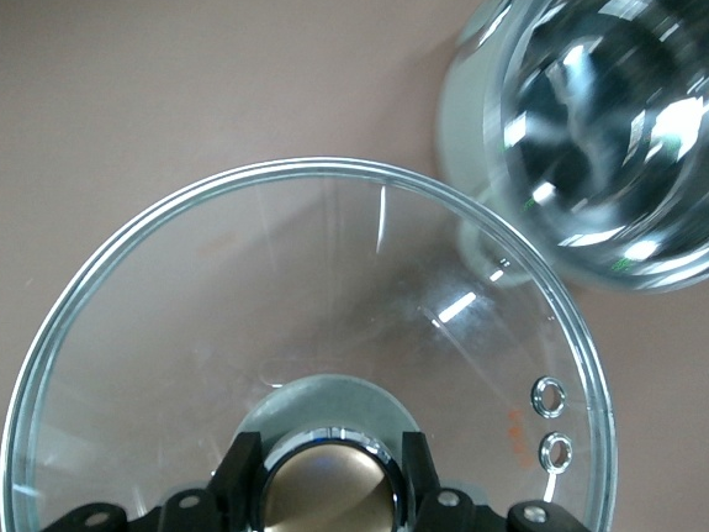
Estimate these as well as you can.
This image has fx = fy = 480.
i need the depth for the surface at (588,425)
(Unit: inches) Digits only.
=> 8.4
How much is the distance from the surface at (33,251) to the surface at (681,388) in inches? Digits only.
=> 24.8
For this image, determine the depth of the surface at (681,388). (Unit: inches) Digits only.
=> 19.0
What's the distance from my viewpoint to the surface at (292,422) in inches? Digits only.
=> 6.1
